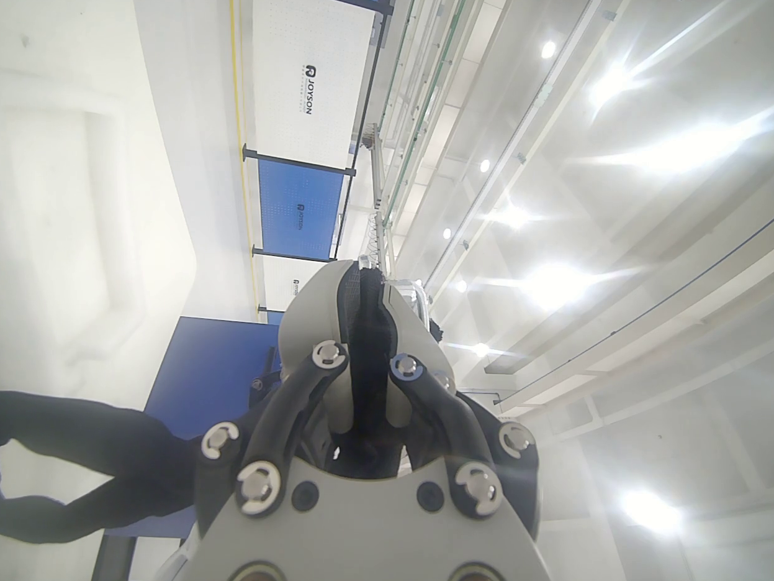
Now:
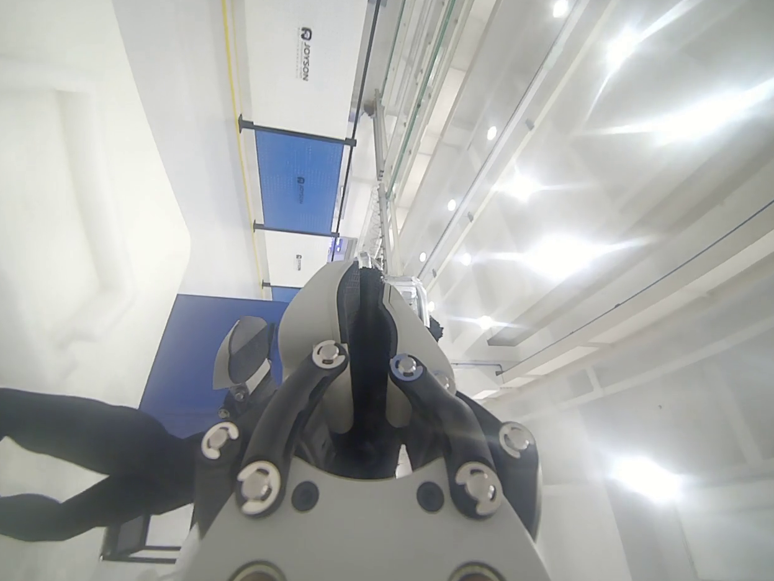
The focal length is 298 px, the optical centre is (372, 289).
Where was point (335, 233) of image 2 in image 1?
[333, 258]
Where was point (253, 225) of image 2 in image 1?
[252, 250]
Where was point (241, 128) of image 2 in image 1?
[244, 157]
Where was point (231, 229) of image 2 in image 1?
[231, 254]
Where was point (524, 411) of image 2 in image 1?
hidden
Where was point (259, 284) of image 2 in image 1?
[255, 309]
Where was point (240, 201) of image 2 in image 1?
[240, 226]
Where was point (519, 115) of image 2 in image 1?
[512, 148]
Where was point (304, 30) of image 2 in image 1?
[308, 68]
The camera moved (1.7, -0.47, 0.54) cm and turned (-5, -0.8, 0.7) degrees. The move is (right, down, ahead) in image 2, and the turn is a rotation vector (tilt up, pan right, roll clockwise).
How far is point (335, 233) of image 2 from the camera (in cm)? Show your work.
Same point in image 1: (333, 258)
Lens distortion: small
Without the rotation = (333, 258) rotated by (5, 0.8, -0.7) degrees = (336, 232)
Parallax in x = 336 - 335 = 1 px, too small to triangulate
Depth by eye ≈ 400.0 cm
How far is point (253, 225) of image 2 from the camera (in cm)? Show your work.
Same point in image 1: (252, 250)
Lens distortion: small
Without the rotation = (252, 250) rotated by (5, 0.8, -0.7) degrees = (254, 225)
Parallax in x = 254 - 253 = 1 px, too small to triangulate
Depth by eye ≈ 373.0 cm
